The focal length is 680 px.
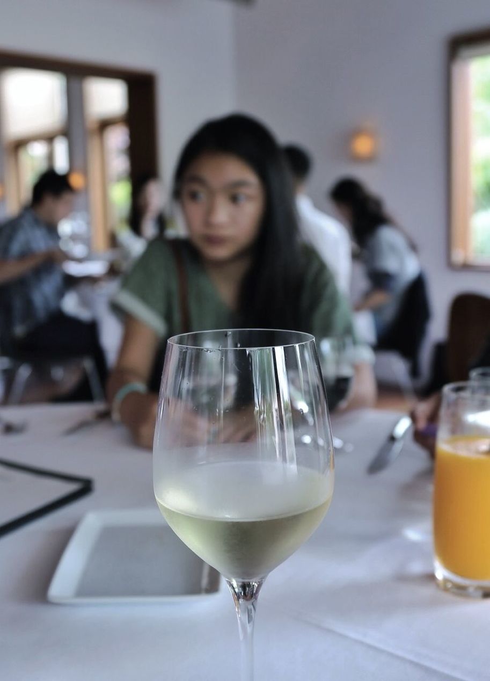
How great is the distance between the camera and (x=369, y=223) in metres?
3.74

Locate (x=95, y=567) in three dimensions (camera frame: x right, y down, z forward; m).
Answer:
(-0.13, 0.20, 0.60)

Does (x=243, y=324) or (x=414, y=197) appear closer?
(x=243, y=324)

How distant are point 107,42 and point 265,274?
3957 millimetres

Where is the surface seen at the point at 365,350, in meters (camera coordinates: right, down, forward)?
(0.25, 0.02, 1.42)

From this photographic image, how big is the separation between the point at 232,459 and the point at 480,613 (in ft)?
0.89

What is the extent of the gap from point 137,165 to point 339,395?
4617 mm

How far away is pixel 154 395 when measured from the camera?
1.06 m

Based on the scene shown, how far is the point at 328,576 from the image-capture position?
1.90 ft

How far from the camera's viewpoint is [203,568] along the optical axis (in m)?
0.59

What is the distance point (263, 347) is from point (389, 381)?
4409 mm

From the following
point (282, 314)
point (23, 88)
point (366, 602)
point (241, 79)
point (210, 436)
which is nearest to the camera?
point (210, 436)

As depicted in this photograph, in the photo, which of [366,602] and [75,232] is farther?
[75,232]

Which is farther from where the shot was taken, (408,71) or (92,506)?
(408,71)

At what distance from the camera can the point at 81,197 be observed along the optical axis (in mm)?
8875

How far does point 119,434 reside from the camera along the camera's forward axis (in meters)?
1.04

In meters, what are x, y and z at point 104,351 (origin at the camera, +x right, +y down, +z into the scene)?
(-0.77, 0.06, 3.70)

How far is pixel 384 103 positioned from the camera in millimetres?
4508

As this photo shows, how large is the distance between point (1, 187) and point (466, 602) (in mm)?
10835

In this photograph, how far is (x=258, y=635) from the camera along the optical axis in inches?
19.5

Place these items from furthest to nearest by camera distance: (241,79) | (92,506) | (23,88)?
(23,88) → (241,79) → (92,506)

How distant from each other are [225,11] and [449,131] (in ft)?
7.69

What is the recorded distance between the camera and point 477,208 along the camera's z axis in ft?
14.0
